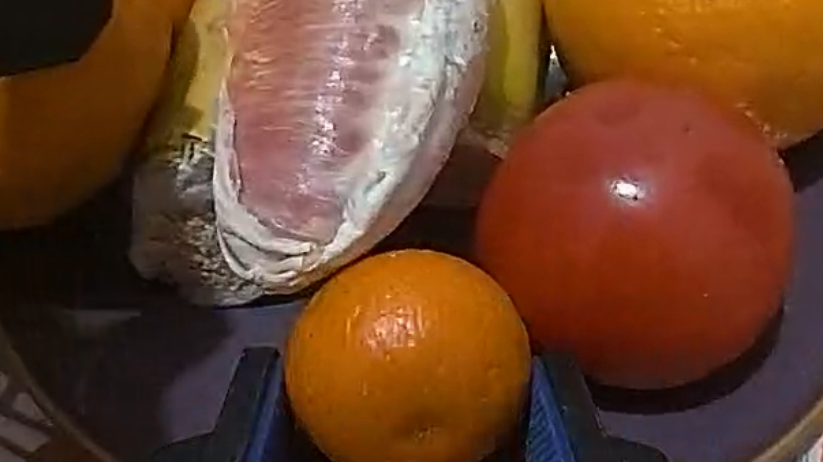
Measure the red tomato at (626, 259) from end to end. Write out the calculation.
Actual span ≈ 4.1 cm
Opposite edges: (570, 353), (718, 105)
Span in pixels = √((718 − 570)² + (353 − 105)²) = 289 px
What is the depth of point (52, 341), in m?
0.133
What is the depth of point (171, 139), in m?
0.133
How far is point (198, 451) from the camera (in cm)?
9.4
